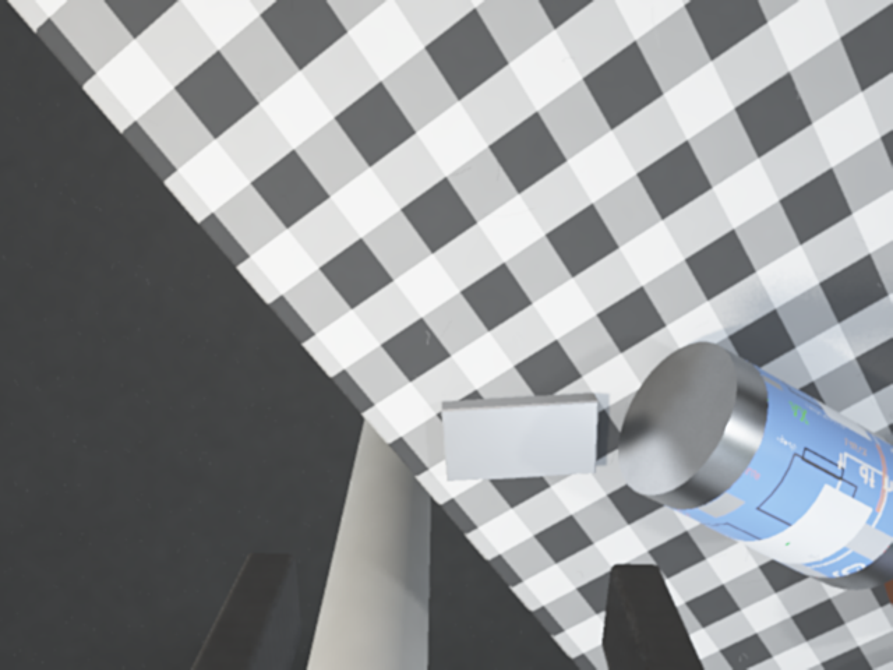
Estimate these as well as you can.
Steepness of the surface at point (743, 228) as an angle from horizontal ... 0°
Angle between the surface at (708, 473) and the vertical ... 84°
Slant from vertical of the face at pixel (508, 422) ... 90°
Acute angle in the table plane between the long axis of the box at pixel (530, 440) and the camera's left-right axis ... 3°
